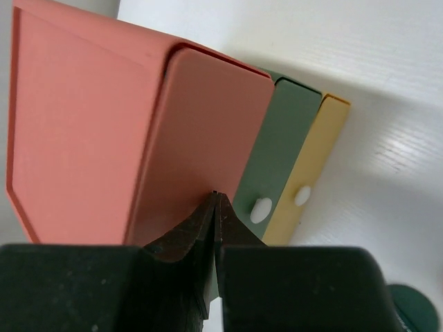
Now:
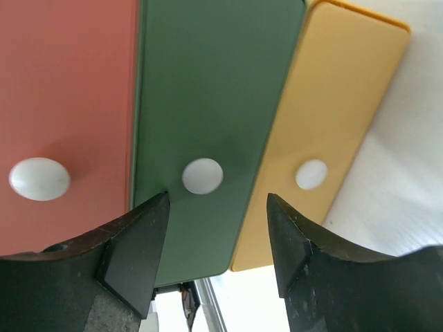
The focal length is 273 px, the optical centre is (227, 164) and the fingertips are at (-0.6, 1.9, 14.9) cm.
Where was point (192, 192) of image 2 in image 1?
[251, 223]
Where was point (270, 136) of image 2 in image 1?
[291, 175]
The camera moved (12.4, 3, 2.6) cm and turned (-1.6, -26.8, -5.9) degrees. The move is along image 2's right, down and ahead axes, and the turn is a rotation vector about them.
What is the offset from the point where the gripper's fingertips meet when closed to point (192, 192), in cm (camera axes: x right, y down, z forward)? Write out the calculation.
Match in image 1: (251, 223)
Lens distortion: small
With the camera's turn undone = (251, 223) rotated by (1.6, 26.8, 5.9) degrees = (388, 234)
Parallax in x = 388 − 192 = 196 px
Pixels from centre = 388 − 227 = 161 px
Depth = (focal length × move right − pixels from centre × move ahead) / parallax = (273 × 12.4 − 161 × 2.6) / 196 = (3385.2 − 418.6) / 196 = 2966.6 / 196 = 15.1 cm
Right of the camera = (x − centre x) × depth / focal length = (192 − 227) × 15.1 / 273 = -1.9 cm
Down from the camera = (y − centre y) × depth / focal length = (192 − 164) × 15.1 / 273 = 1.5 cm
Offset = (right, down, depth) − fingertips = (-1.9, 1.5, 15.1) − (-0.6, 1.9, 14.9) = (-1.3, -0.4, 0.2) cm
Between the fingers? yes
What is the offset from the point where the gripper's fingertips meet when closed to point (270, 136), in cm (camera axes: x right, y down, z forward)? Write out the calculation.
Match in image 1: (291, 175)
Lens distortion: small
With the camera's turn undone = (291, 175) rotated by (1.6, 26.8, 5.9) degrees = (454, 185)
Parallax in x = 454 − 270 = 184 px
Pixels from centre = 454 − 227 = 227 px
Depth = (focal length × move right − pixels from centre × move ahead) / parallax = (273 × 12.4 − 227 × 2.6) / 184 = (3385.2 − 590.2) / 184 = 2795 / 184 = 15.2 cm
Right of the camera = (x − centre x) × depth / focal length = (270 − 227) × 15.2 / 273 = 2.4 cm
Down from the camera = (y − centre y) × depth / focal length = (136 − 164) × 15.2 / 273 = -1.6 cm
Offset = (right, down, depth) − fingertips = (2.4, -1.6, 15.2) − (-0.6, 1.9, 14.9) = (3.0, -3.5, 0.3) cm
Between the fingers? no
